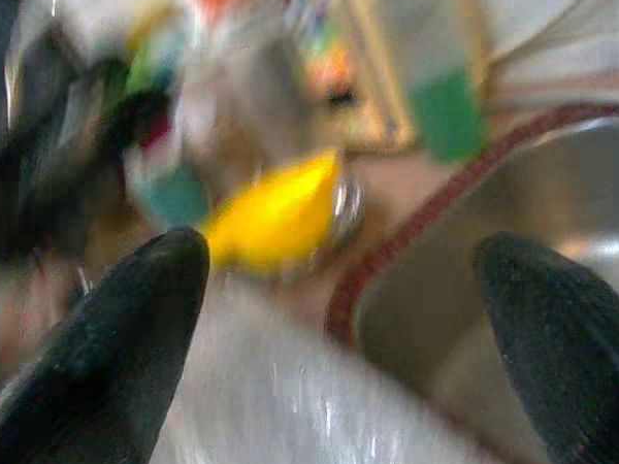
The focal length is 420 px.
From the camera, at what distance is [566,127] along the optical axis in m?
0.361

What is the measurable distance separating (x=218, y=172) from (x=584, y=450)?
0.500 metres

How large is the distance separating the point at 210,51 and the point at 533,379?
1.542 feet

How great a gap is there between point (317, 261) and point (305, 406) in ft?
0.497

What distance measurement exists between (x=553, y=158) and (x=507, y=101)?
0.100 metres

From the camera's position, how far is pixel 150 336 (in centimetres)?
6.8

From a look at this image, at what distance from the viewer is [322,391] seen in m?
0.205

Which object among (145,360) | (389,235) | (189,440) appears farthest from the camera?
(389,235)

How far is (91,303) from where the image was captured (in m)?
0.066

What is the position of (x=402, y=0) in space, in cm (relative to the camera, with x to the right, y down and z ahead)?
(7.4, -18.4, 32.2)

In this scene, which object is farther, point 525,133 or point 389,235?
point 525,133

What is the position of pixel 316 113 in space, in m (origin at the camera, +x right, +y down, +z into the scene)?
(0.008, -0.137, 0.476)

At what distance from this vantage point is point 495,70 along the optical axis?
1.553ft

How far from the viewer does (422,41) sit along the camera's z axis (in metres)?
0.334

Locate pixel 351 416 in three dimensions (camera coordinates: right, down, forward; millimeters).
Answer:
(19, 82, 185)

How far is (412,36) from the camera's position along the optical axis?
1.094 ft

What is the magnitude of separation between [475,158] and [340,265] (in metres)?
0.170

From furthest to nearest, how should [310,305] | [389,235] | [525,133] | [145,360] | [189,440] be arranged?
[525,133] > [389,235] > [310,305] > [189,440] > [145,360]

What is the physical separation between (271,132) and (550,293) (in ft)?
1.446

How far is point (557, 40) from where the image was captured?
41.0cm

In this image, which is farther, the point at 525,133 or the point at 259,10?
the point at 259,10

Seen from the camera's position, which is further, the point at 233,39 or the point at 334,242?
the point at 233,39

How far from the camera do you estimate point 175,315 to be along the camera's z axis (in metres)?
0.078
